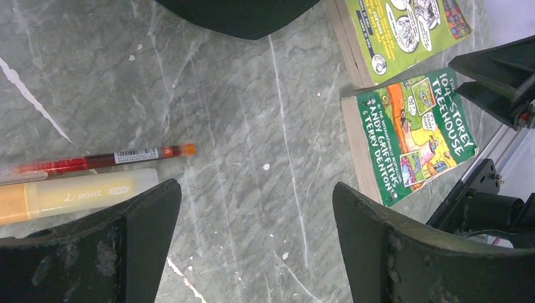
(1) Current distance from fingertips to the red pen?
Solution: about 11.7 cm
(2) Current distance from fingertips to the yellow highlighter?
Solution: about 12.4 cm
